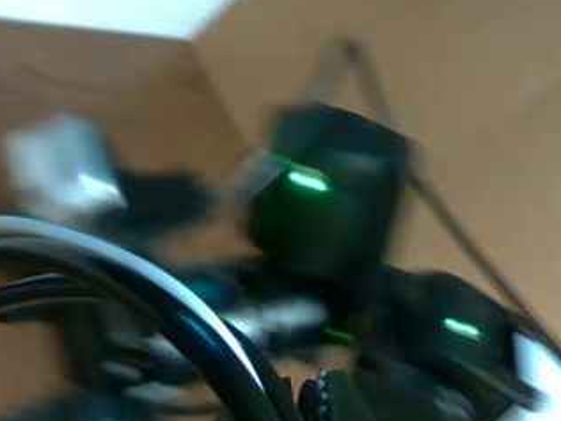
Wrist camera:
**Distance to pixel 237,169 exceeds distance to pixel 295,208 by how much? I need it in centimeters. Roughly is fine.**
71 centimeters

**I need the depth offset of pixel 189,153 relative to pixel 366,203, please. I need it in centimeters. Roughly is fine.**
63 centimeters

**What is the Euclidean distance between pixel 82,38 and pixel 237,169? I need it in centimeters. Roughly is fine.**
31 centimeters

**Say the depth of pixel 82,38. I need it in centimeters. Roughly is fine.**
81 centimeters

**Can you measure pixel 492,71 to pixel 96,68? I need it in centimeters. Roughly is fine.**
56 centimeters

**Depth reading at pixel 492,71? I need it in centimeters. Roughly is fine.**
83 centimeters

